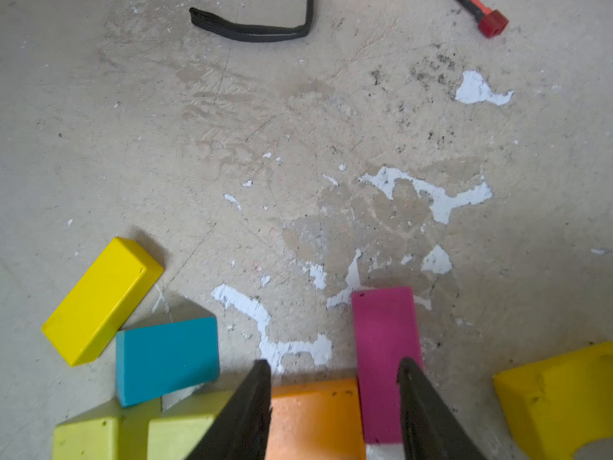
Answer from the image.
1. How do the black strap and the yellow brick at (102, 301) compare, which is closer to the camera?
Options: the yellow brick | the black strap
the yellow brick
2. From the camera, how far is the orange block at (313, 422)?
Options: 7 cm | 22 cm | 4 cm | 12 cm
12 cm
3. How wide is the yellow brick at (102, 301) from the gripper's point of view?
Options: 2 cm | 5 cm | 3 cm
3 cm
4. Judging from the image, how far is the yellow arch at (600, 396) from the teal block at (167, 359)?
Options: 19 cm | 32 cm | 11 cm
19 cm
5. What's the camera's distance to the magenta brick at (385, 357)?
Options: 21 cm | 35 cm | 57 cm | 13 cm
13 cm
